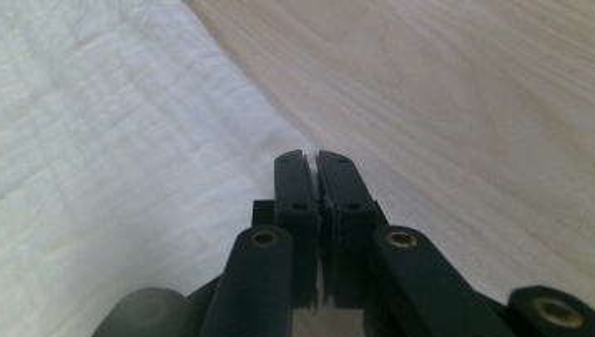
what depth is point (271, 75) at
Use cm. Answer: 13.7
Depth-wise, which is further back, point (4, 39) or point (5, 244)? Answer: point (4, 39)
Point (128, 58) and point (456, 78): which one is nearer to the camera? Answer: point (456, 78)
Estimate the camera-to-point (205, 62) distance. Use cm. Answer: 14.5
